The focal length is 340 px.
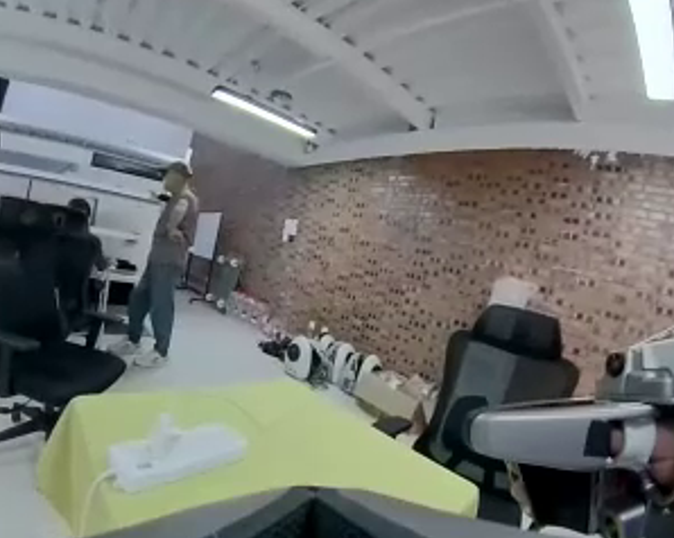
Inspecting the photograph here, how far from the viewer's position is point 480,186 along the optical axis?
2.836 metres

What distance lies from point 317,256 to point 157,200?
1918mm

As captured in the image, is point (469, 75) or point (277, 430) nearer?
point (277, 430)

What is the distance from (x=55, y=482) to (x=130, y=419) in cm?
29.5

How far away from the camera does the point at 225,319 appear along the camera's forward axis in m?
4.664

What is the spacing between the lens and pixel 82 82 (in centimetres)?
275.5

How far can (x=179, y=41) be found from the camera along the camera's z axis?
2.760m

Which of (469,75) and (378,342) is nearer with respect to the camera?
(469,75)

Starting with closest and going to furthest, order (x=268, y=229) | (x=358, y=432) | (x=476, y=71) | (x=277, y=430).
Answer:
1. (x=277, y=430)
2. (x=358, y=432)
3. (x=476, y=71)
4. (x=268, y=229)

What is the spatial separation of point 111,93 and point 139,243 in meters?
1.874

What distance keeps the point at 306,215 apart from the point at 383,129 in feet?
4.636

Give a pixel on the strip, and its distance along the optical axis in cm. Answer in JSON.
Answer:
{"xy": [177, 450], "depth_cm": 44.2}

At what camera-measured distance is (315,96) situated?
3.628 meters

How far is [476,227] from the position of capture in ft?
9.188

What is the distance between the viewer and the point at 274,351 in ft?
11.714

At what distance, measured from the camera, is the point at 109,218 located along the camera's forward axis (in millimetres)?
3952

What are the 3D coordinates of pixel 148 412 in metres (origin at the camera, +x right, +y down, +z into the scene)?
(-0.374, 0.277, 0.574)

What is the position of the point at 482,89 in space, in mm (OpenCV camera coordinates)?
(1253, -1568, 2761)
